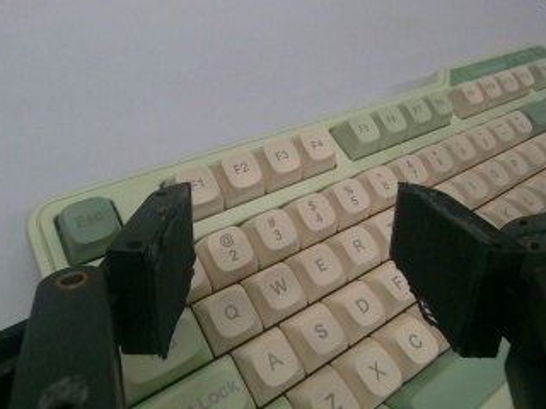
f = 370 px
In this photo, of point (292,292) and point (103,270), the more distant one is point (292,292).
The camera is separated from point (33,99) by 0.184 meters.
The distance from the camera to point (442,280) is 0.082 meters.
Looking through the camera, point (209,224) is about 0.135 meters away.
